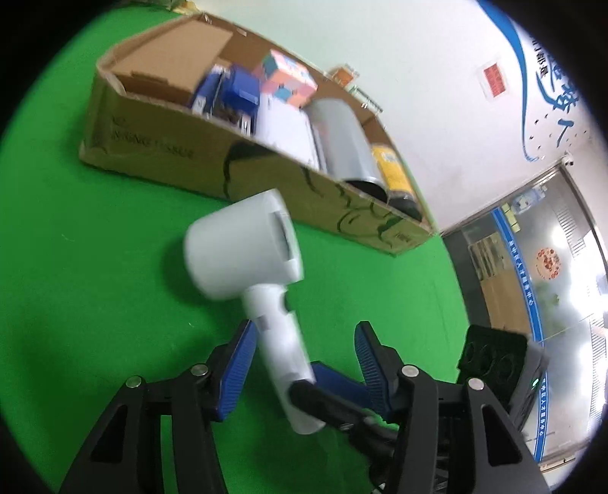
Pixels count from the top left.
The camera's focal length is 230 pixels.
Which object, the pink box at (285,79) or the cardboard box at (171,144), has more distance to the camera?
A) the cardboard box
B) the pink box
B) the pink box
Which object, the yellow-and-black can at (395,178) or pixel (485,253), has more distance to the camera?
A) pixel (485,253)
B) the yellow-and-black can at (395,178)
A) pixel (485,253)
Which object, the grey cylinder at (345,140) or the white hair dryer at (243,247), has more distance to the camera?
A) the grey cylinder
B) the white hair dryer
A) the grey cylinder
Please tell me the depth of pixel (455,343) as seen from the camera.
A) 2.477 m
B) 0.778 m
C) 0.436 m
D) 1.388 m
C) 0.436 m
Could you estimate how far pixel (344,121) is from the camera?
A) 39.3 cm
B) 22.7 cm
B) 22.7 cm
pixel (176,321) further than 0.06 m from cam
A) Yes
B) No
A) Yes
